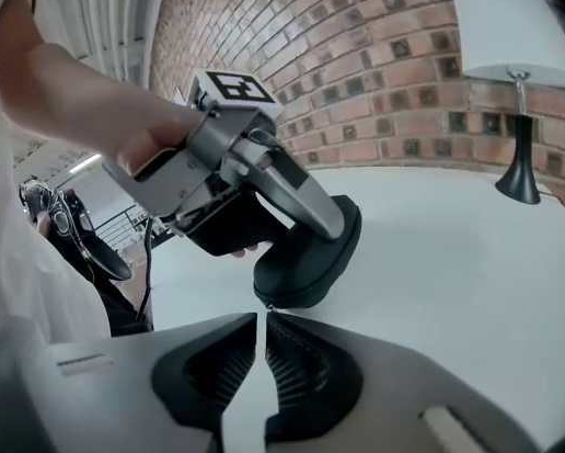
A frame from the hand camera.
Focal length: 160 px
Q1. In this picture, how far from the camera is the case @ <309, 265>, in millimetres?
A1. 130 millimetres

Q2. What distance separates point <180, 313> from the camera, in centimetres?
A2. 16.7 centimetres

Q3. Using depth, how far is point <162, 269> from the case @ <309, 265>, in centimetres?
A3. 30.1 centimetres

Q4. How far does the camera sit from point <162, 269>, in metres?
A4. 0.273 metres

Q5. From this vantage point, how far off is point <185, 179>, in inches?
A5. 4.3 inches

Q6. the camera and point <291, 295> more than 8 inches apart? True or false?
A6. false

